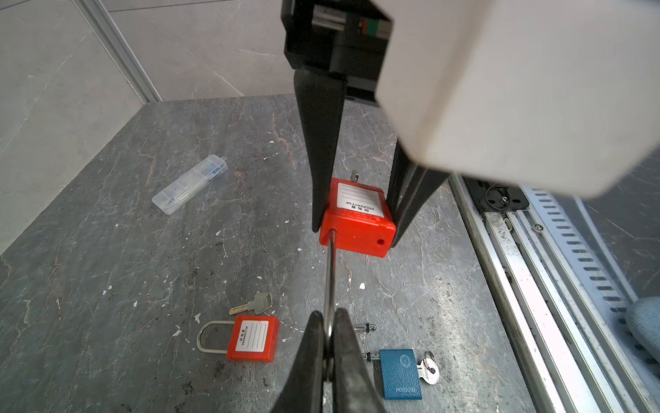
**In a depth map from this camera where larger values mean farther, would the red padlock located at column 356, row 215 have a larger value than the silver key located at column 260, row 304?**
no

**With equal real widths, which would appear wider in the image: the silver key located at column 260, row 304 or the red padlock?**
the red padlock

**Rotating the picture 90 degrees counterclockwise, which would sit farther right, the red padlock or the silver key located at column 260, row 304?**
the silver key

